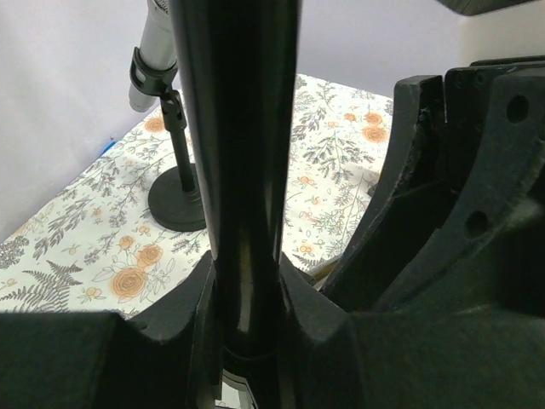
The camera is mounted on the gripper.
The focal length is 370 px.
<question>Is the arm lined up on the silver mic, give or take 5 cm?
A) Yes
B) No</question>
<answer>B</answer>
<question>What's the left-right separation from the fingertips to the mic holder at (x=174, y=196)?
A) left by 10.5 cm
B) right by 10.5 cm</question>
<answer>A</answer>
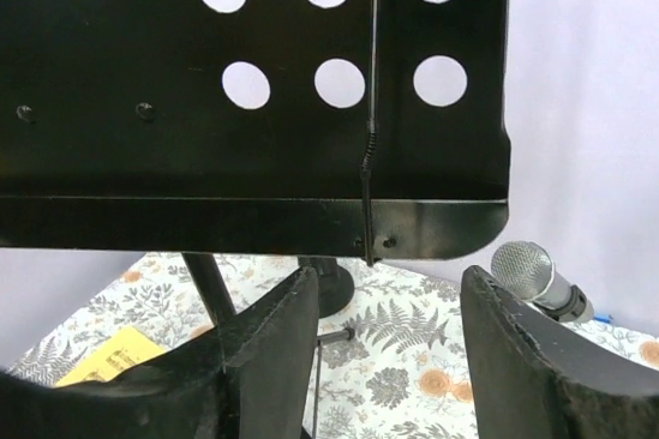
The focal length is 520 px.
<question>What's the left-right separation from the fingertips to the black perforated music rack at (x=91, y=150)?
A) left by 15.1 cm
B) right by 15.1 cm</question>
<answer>A</answer>
